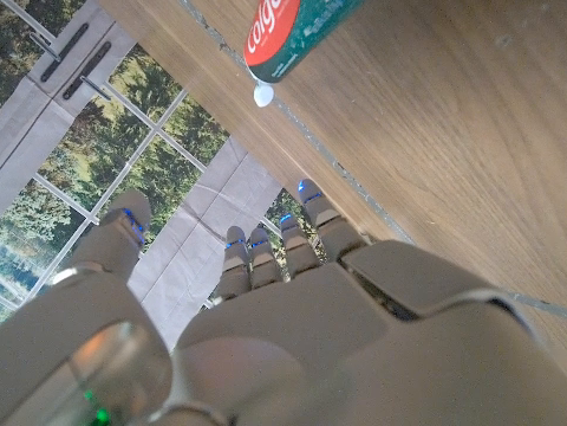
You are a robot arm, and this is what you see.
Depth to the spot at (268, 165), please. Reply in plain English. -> Roughly 51.5 centimetres.
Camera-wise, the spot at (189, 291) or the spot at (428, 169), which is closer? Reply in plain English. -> The spot at (428, 169) is closer.
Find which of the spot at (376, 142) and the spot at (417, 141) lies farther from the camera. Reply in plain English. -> That's the spot at (376, 142).
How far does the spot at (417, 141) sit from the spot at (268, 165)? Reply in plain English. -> About 34.1 centimetres, straight-line.
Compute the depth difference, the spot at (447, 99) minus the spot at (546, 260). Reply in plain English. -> Something like -5.2 centimetres.
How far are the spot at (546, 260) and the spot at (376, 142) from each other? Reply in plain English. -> I'd say 14.2 centimetres.
